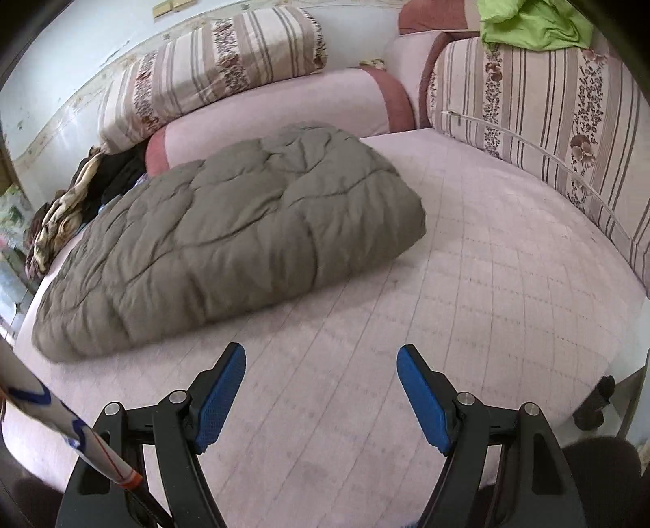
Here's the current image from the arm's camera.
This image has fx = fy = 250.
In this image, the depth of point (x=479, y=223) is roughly 26.8 centimetres.
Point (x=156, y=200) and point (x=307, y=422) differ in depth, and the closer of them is point (x=307, y=422).
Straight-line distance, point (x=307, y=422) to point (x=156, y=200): 27.4 centimetres.
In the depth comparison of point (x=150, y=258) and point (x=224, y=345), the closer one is point (x=150, y=258).
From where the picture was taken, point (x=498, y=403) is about 13.4 centimetres away.
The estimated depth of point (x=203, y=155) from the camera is 55.6 centimetres.
